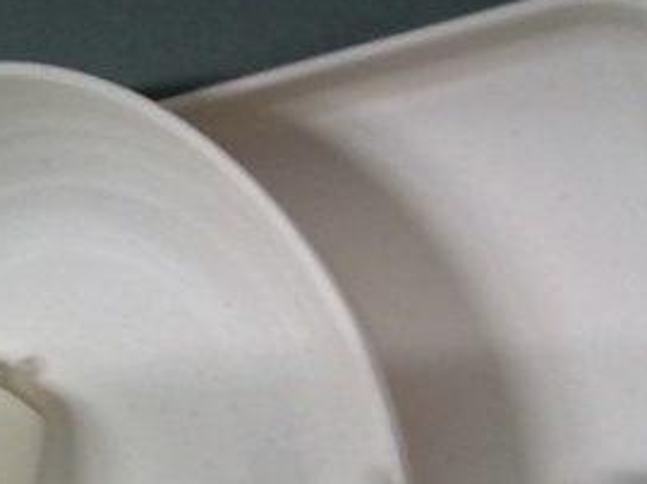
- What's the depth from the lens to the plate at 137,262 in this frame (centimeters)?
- 22.8 cm
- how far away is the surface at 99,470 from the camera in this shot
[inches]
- 9.3 in
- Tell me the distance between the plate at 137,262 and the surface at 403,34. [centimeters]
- 8.4 cm
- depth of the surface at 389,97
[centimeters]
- 20.9 cm
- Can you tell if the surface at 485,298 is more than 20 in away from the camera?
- No
